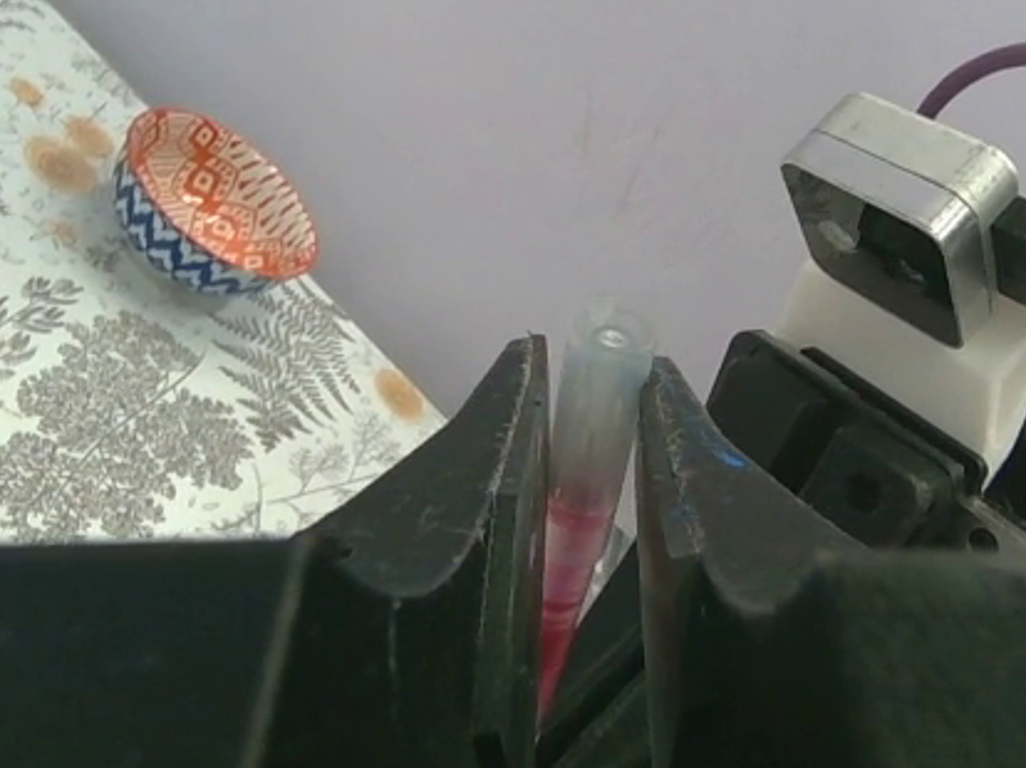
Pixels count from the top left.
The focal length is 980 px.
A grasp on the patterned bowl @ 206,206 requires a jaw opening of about 11.3 cm.
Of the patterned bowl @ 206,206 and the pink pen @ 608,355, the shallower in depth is the pink pen.
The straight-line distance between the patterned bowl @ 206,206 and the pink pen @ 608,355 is 47.9 cm.
